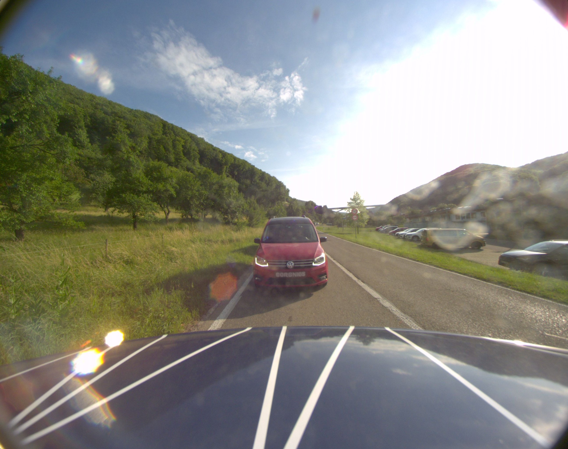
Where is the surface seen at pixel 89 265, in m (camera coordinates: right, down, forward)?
(-6.91, 1.37, 7.03)

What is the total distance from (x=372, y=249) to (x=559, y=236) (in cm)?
2212

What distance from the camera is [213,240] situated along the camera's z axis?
1570 centimetres

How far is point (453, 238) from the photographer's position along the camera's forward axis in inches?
739

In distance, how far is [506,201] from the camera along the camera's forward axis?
91.1ft

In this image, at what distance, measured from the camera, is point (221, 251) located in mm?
10434

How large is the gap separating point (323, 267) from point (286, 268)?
91 cm

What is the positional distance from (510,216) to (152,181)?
140ft

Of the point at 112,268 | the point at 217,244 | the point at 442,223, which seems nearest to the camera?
the point at 112,268

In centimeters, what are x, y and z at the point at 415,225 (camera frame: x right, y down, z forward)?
(4413, -35, 6740)

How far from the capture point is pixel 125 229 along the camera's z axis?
19057 mm

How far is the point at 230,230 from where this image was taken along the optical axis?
76.4 feet

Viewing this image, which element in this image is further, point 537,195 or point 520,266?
point 537,195

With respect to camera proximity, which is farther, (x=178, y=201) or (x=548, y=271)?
(x=178, y=201)

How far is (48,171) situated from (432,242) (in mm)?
29110

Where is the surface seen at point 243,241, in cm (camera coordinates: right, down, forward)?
(-325, 113, 1539)

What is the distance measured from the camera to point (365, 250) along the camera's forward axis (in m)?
11.9

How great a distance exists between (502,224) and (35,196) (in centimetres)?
4196

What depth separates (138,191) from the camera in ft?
58.4

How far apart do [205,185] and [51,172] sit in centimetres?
1667

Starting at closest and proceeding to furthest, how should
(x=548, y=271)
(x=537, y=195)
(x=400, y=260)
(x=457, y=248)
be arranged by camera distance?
1. (x=400, y=260)
2. (x=548, y=271)
3. (x=457, y=248)
4. (x=537, y=195)

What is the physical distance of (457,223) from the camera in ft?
151

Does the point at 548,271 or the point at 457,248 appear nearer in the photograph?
the point at 548,271
